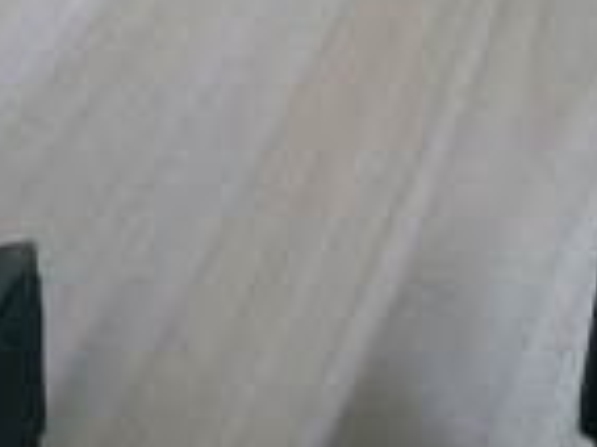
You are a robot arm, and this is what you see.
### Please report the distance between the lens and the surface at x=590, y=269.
14.1 centimeters

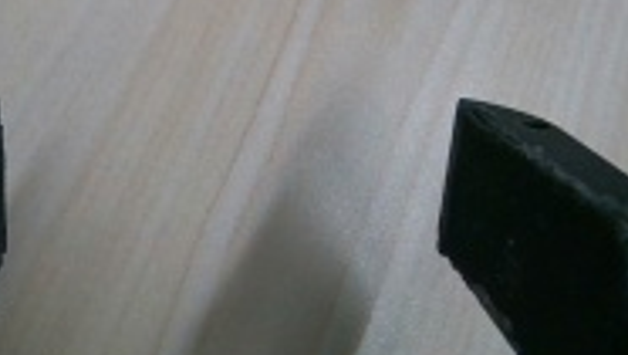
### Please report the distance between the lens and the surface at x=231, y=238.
12.2 centimeters

